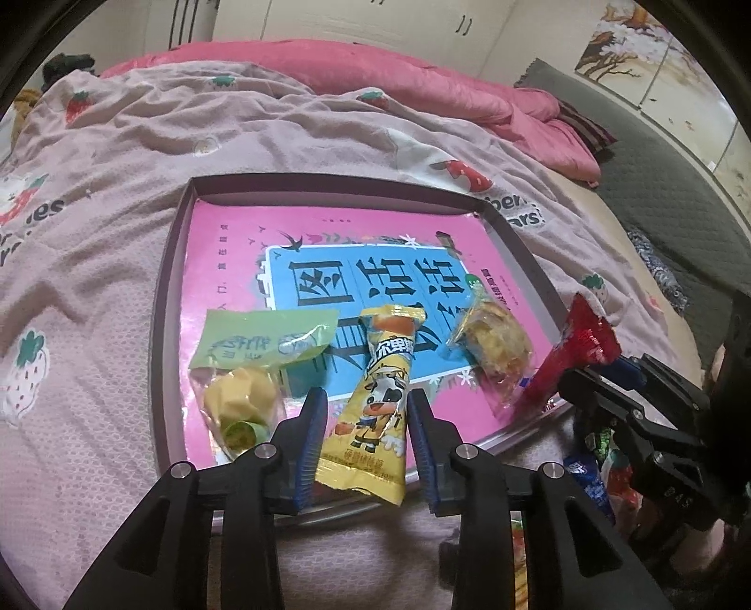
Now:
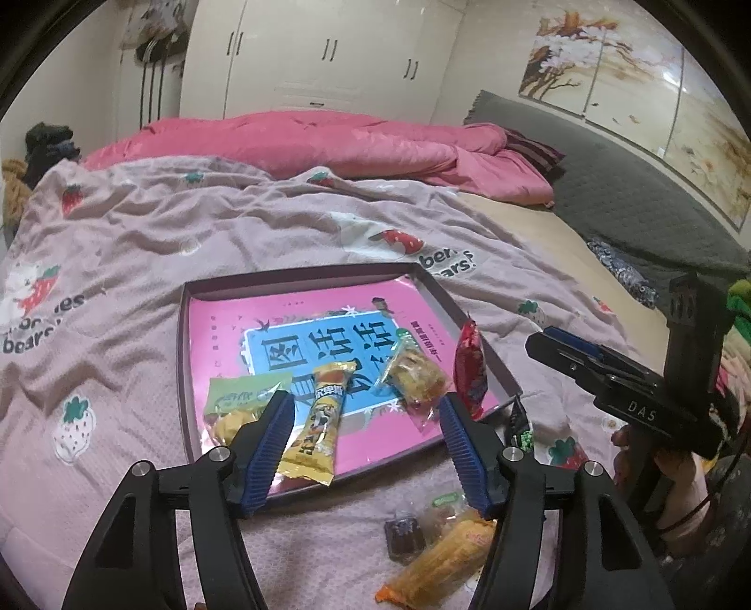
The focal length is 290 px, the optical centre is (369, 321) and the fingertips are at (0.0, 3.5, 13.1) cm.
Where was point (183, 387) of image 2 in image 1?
[164, 321]
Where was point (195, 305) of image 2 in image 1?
[202, 209]
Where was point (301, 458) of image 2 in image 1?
[354, 456]
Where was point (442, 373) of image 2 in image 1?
[527, 339]
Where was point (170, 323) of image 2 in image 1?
[164, 230]
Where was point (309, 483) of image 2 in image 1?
[365, 499]
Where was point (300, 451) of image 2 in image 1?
[354, 444]
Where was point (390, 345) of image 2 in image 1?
[460, 292]
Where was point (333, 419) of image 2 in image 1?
[404, 395]
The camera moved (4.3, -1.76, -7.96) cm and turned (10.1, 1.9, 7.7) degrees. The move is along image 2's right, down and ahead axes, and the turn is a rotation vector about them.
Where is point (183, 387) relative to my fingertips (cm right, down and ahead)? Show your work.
Same point in image 1: (164, 321)
Lens distortion: too large to triangulate
Estimated depth ≈ 19.3 cm
Right of the camera ≈ -14.8 cm
Down from the camera ≈ 5.2 cm
From the fingertips = (right, down, depth) - fingertips = (-14.8, 5.2, 19.3) - (0.0, 3.5, 13.1) = (-14.8, 1.7, 6.2) cm
Between the fingers? no
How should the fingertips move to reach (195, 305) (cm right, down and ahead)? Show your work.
Same point in image 1: (202, 209)
Lens distortion: too large to triangulate
Estimated depth ≈ 26.9 cm
Right of the camera ≈ -18.5 cm
Down from the camera ≈ -1.7 cm
From the fingertips = (right, down, depth) - fingertips = (-18.5, -1.7, 26.9) - (0.0, 3.5, 13.1) = (-18.5, -5.2, 13.8) cm
Between the fingers? no
